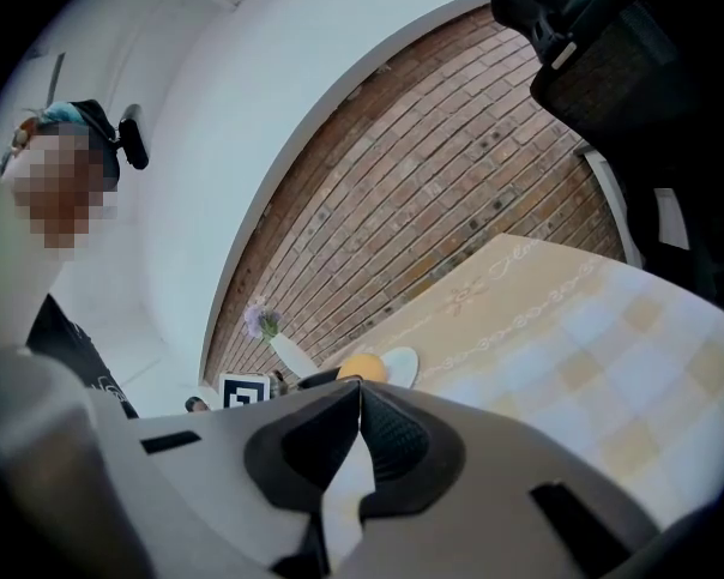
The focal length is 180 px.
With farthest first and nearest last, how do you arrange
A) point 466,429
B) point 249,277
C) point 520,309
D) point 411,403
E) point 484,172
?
1. point 249,277
2. point 484,172
3. point 520,309
4. point 411,403
5. point 466,429

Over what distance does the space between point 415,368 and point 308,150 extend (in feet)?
2.761

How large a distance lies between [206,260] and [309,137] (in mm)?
864

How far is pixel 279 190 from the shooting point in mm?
721

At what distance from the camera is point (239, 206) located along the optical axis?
65.6 cm

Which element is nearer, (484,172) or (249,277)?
(484,172)

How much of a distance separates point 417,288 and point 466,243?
0.800 ft

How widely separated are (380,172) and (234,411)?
724mm

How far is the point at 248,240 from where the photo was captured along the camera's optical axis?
0.819 m

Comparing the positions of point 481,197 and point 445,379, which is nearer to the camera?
point 445,379

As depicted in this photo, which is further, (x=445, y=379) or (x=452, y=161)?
(x=452, y=161)

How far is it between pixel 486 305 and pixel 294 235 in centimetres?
77.9

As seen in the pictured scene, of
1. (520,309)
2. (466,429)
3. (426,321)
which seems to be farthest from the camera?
(426,321)

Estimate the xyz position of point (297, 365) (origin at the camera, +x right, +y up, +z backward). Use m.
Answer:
(-0.214, -0.252, -0.558)

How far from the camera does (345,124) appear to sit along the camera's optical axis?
55.3cm

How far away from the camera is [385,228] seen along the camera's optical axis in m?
0.652

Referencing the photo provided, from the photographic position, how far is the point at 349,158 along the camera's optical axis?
23.66 inches

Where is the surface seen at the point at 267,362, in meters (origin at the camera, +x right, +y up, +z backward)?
(-0.712, -0.554, -1.221)

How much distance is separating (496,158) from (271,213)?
950 millimetres

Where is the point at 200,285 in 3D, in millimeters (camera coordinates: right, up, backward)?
(-1065, 27, -960)

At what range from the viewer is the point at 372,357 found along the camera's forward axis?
0.904 feet

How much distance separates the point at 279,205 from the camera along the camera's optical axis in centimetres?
74.8

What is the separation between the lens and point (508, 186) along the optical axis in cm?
47.1
